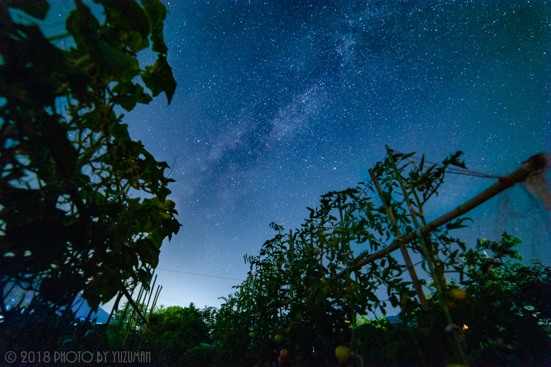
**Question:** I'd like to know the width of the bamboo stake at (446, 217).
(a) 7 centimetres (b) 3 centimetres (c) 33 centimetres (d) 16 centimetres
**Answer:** (b) 3 centimetres

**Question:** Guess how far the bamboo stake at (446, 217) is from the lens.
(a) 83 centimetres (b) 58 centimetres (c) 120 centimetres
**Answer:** (c) 120 centimetres

